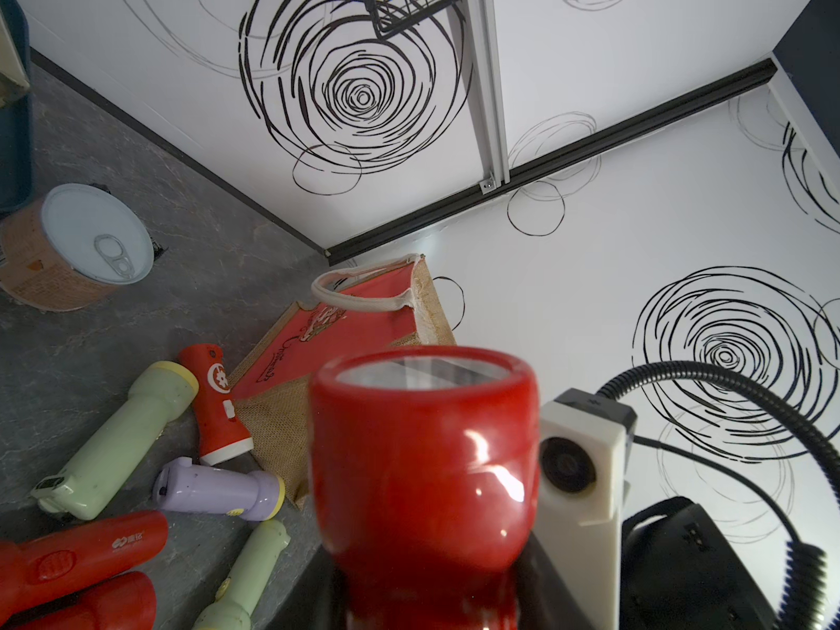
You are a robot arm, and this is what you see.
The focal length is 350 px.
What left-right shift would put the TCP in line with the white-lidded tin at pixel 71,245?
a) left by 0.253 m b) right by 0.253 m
a
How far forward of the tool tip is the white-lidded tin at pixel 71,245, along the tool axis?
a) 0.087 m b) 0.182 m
b
